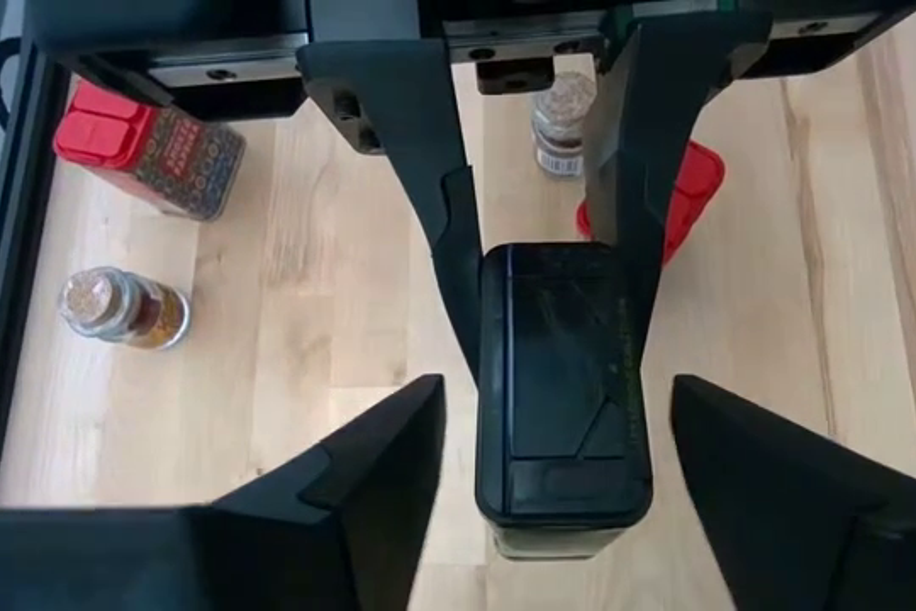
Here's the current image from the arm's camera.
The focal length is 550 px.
Is the lid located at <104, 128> neither right of the centre nor in the exact middle of the photo?
=> yes
Relative to the red-lidded spice tin located at <168, 155>, is steering to the left a move toward or away from it?
=> toward
